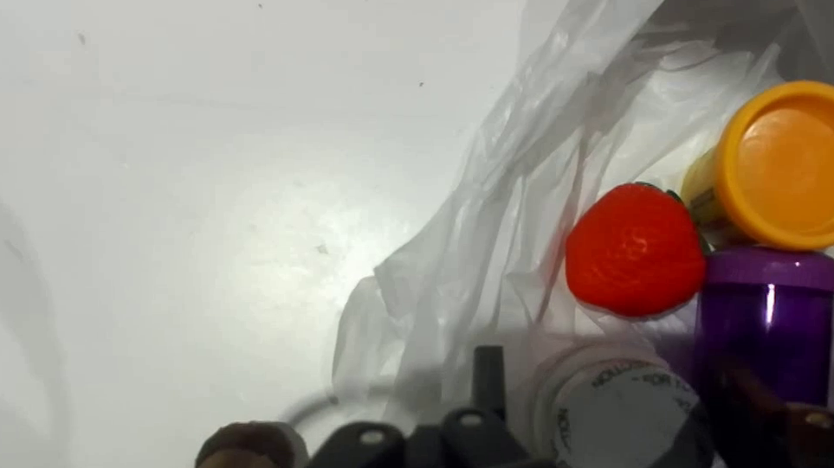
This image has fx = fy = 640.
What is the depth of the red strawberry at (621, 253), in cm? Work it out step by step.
Actual size ~ 4.3 cm
Endpoints: (566, 267), (696, 235)
Size in pixels = sqrt((696 - 566)**2 + (267 - 235)**2) = 134 px
Depth = focal length * actual size / size in pixels = 640 * 4.3 / 134 = 20.5 cm
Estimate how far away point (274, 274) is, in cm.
23.7
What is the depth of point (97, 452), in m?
0.233
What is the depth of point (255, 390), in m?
0.235
